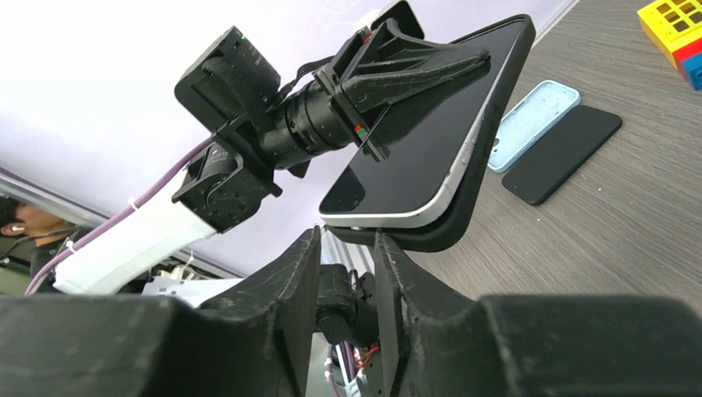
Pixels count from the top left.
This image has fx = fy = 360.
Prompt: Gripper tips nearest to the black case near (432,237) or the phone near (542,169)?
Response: black case

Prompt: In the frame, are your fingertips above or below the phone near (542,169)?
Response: below

